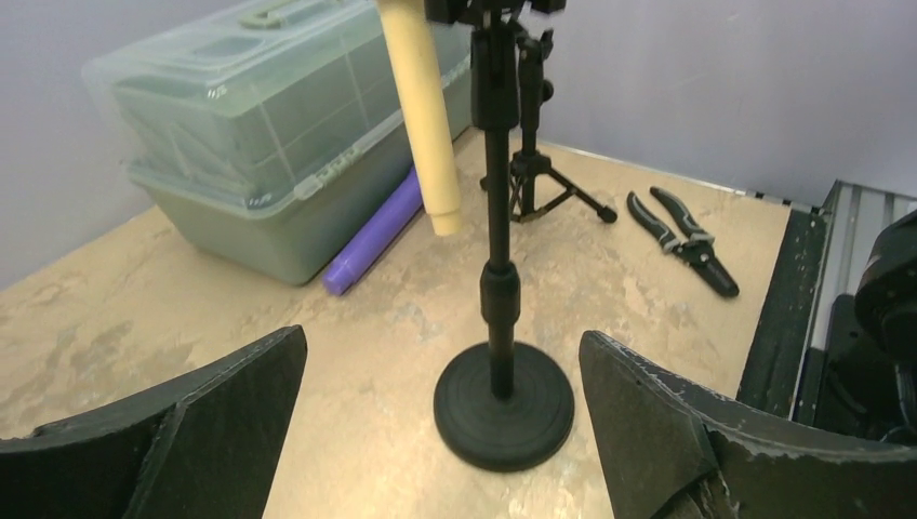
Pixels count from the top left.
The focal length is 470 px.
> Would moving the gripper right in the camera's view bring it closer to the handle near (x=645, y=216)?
Yes.
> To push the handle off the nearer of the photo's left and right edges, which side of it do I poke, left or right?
Left.
